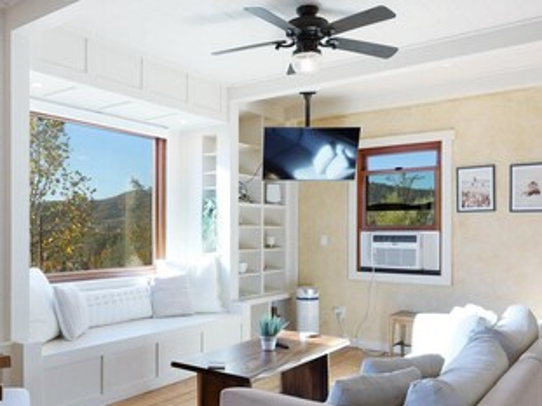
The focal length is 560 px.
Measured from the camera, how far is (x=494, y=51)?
13.2 feet

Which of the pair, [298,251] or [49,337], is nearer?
[49,337]

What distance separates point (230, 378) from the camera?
127 inches

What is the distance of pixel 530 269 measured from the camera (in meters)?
4.98

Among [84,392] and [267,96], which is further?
[267,96]

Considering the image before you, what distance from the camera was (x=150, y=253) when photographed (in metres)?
5.28

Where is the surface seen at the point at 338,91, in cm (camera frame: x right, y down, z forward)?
(63, -106, 556)

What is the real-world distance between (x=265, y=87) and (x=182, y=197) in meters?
1.34

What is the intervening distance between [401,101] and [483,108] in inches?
28.1

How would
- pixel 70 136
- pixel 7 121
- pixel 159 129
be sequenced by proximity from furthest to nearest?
1. pixel 159 129
2. pixel 70 136
3. pixel 7 121

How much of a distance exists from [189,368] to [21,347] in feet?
3.37

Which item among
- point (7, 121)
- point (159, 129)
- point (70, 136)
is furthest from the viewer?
point (159, 129)

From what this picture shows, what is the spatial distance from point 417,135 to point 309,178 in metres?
1.15

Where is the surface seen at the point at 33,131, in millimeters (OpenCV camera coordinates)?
(-1860, -557, 4260)

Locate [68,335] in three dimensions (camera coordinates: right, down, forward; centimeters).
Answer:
(-142, 93, 377)

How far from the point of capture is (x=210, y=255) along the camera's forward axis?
17.4 feet

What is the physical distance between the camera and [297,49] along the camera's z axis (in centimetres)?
348

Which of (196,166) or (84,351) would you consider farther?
(196,166)

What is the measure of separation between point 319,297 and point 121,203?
234 centimetres

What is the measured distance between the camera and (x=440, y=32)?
13.2ft

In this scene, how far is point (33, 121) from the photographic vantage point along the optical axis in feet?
14.0

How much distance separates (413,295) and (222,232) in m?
1.94

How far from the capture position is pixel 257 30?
390 cm
